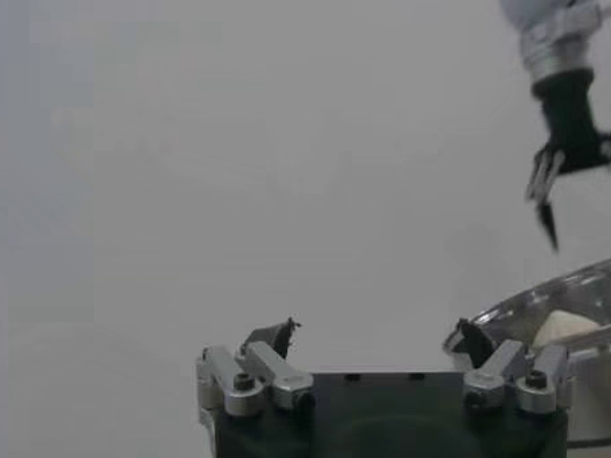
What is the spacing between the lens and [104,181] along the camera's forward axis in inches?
28.08

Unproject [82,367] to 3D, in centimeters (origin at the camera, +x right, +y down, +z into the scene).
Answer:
(-32.2, 20.2, 67.8)

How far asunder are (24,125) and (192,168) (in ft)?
0.841

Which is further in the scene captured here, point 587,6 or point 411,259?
point 411,259

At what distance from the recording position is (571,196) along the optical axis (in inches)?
29.55

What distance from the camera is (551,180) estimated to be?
1.549ft

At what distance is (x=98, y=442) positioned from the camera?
66.4cm

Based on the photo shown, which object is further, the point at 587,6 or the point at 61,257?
the point at 61,257

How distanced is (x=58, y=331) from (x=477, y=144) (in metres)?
0.731

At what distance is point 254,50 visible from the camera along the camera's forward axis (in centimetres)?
75.5

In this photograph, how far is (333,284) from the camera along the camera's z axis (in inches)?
27.91

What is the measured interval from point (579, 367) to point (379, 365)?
1.476ft

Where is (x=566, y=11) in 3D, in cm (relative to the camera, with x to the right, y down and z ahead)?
(26.8, -22.4, 42.9)

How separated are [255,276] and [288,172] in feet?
0.571

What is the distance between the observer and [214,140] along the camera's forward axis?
2.399 ft

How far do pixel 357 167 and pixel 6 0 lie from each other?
0.601 m

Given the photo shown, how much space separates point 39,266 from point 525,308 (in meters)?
0.677

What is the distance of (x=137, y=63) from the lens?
0.741m

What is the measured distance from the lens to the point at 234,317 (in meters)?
0.695

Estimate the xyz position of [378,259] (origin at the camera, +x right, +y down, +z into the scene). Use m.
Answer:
(0.120, 0.051, 0.719)

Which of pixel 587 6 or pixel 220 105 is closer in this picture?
pixel 587 6
